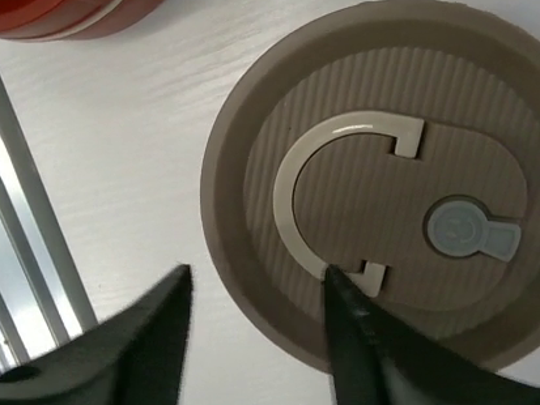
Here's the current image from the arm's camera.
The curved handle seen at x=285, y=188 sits 15 cm from the camera.
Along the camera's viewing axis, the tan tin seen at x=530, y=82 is 13 cm out.
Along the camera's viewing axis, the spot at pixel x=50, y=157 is 24 cm out.
